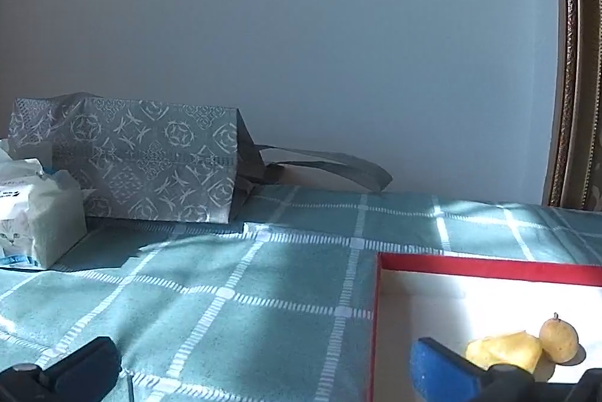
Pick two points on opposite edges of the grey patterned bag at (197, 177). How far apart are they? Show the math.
Real span ≈ 11.5 cm
Edges: (193, 222), (204, 106)
Span in the image = √((204 − 193)² + (222 − 106)²) = 117 px
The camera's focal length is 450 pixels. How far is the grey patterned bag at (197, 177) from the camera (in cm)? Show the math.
Depth = focal length × real span / span in the image = 450 × 11.5 / 117 = 44.2 cm
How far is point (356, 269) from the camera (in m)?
0.37
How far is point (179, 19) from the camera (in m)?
0.68
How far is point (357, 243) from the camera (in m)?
0.42
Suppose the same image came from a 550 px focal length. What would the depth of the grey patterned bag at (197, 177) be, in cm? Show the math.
Depth = focal length × real span / span in the image = 550 × 11.5 / 117 = 54.1 cm
